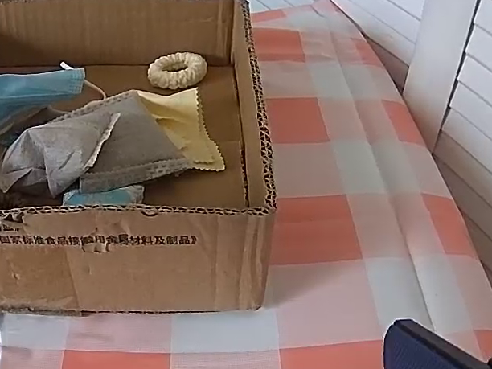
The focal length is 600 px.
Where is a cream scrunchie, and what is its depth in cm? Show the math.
Position in the image: (176, 69)
Edges: (148, 79), (206, 64)
Span in the image = √((206 − 148)² + (79 − 64)²) = 60 px
True span ≈ 4.6 cm
Depth = focal length × true span / span in the image = 600 × 4.6 / 60 = 46.0 cm
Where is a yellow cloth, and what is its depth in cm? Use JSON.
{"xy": [186, 129], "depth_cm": 38.7}
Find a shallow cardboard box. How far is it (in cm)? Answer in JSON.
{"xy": [54, 266], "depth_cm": 28.0}
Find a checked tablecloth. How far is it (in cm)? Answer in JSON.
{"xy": [335, 186], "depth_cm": 38.5}
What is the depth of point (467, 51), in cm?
41.0
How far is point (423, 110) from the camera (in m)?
0.472
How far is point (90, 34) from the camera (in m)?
0.463
